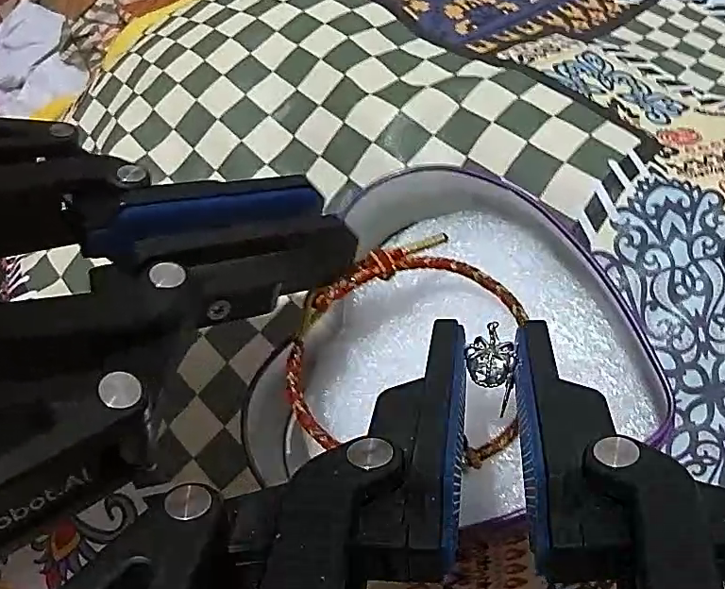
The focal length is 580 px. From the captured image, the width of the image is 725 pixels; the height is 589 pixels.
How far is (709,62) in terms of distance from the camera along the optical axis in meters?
0.221

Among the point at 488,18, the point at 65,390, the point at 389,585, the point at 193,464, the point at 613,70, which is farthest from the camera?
the point at 488,18

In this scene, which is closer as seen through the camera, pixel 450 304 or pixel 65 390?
pixel 65 390

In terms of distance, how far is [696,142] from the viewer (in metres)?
0.174

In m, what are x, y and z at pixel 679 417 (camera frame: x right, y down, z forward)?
(0.084, 0.037, 0.141)

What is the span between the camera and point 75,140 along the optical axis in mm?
131

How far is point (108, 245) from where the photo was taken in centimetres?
11.8

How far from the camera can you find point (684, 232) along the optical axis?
0.153m

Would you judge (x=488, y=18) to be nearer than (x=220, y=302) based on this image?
No

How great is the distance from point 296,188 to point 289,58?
0.106 meters

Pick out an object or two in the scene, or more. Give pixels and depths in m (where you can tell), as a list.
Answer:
- red-and-gold braided bracelet [402, 277]
- white-lined jewelry box [592, 317]: 0.132 m
- small silver ornament [492, 361]: 0.141 m

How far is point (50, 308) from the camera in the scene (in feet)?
0.294

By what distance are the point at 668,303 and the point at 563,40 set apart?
0.451 feet

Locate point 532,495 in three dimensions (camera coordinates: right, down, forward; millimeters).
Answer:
(23, 30, 79)

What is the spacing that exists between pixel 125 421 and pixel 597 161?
0.152m

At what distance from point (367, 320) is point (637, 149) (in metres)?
0.105

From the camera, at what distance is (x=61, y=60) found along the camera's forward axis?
60.5 cm

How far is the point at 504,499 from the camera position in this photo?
0.405ft
